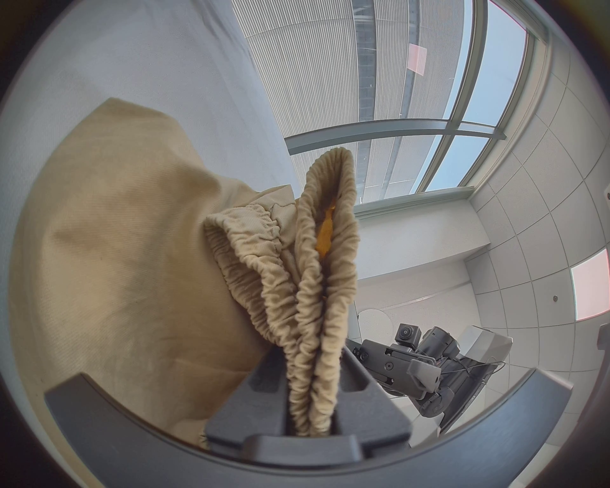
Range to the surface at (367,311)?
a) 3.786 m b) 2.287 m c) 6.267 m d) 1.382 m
b
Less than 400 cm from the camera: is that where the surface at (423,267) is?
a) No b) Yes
b
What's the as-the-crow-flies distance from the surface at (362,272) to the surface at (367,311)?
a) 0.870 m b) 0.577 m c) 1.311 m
a
